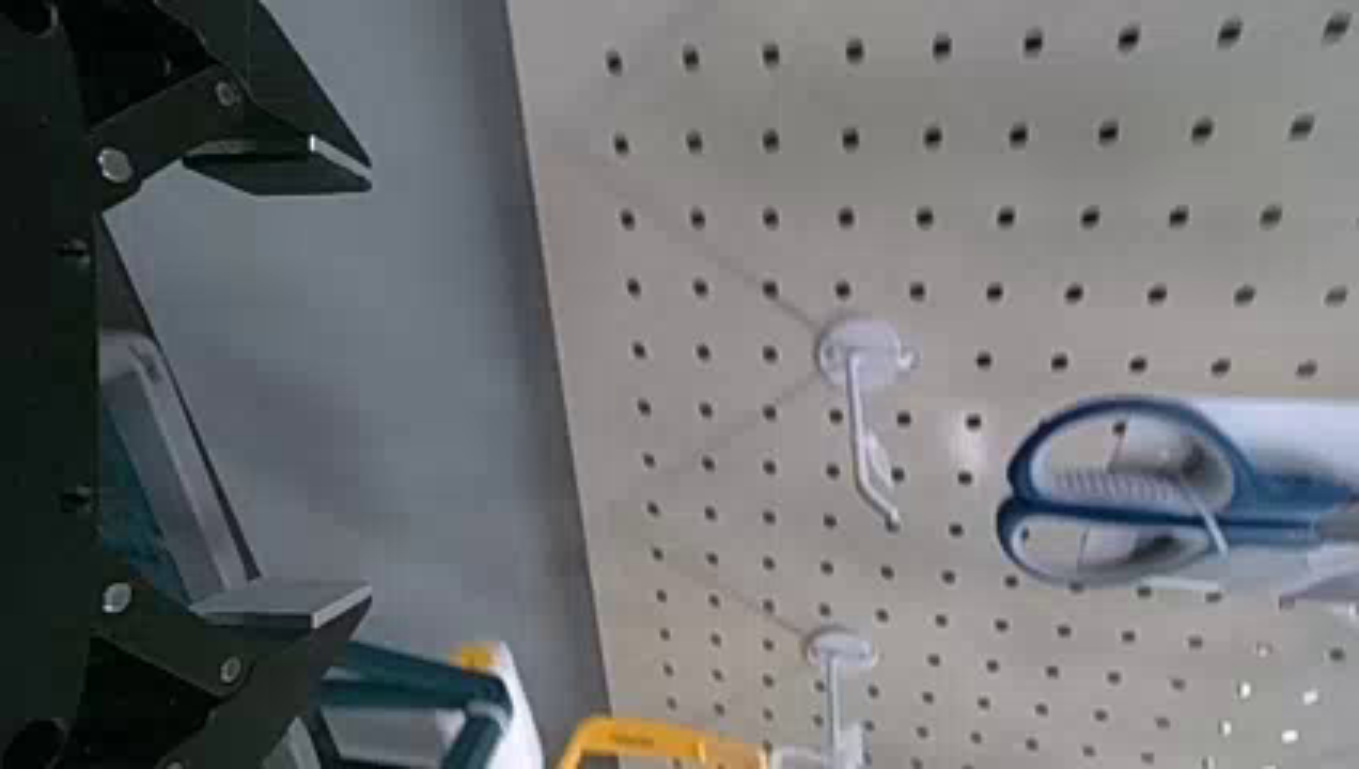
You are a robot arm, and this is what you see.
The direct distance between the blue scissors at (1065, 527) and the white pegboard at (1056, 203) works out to 11.7 centimeters.
